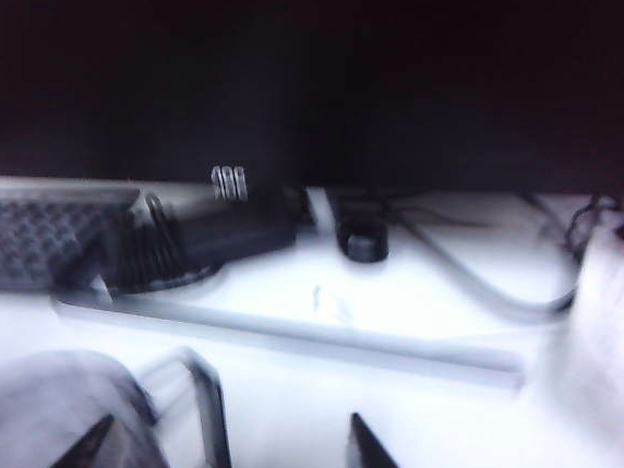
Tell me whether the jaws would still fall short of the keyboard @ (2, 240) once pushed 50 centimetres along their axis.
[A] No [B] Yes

A

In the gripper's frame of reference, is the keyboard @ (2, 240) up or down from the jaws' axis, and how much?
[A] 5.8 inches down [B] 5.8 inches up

A

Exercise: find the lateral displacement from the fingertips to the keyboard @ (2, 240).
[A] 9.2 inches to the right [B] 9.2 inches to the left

B

